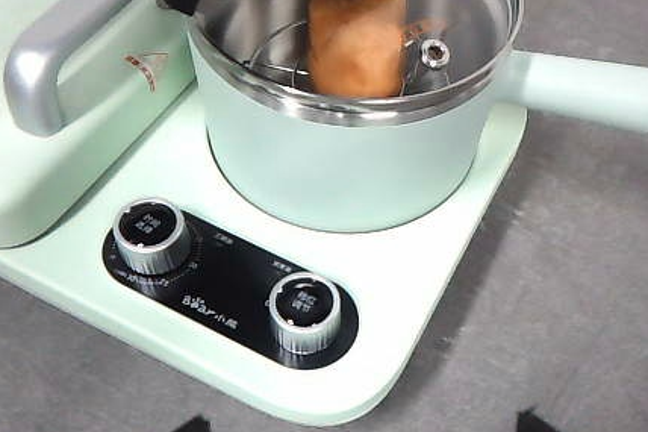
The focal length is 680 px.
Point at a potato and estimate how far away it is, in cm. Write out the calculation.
Pixel: (358, 40)
Opposite edges: (309, 40), (403, 40)
Span in the image = 403 − 309 = 94 px
Actual span ≈ 4.6 cm
Depth = focal length × actual span ÷ span in the image = 680 × 4.6 ÷ 94 = 33.3 cm
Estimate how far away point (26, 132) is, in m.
0.331
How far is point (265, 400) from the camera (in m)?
0.309
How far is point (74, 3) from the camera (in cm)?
32.4
